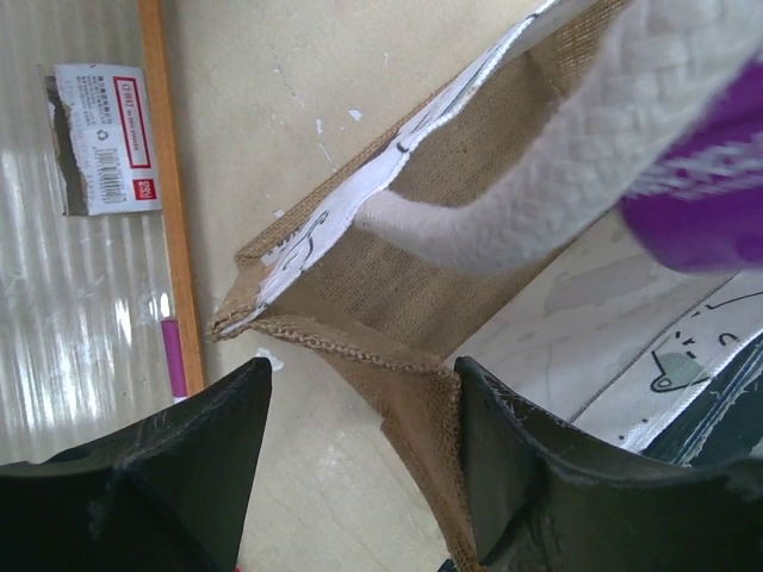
Counting only the direction the gripper points, the white barcode sticker is ahead of the jaw tips by 4.7 in.
Compared with the jaws, the white barcode sticker is off to the left.
